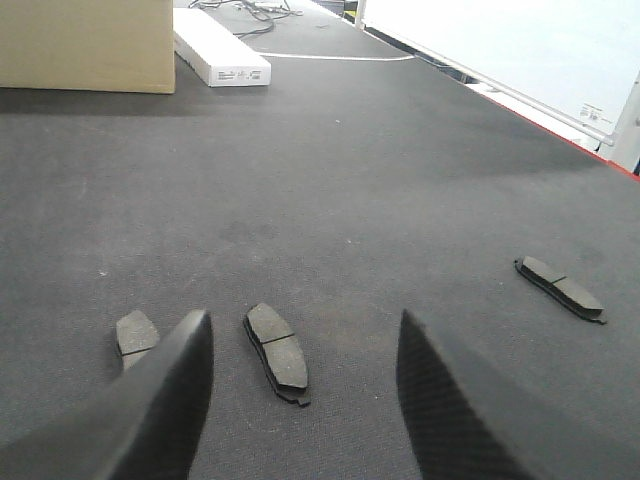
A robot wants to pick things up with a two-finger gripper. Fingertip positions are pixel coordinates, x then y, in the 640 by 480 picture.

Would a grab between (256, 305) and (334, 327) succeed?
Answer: No

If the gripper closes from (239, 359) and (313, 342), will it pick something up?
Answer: Yes

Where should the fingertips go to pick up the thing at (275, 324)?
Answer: [[247, 358], [306, 342]]

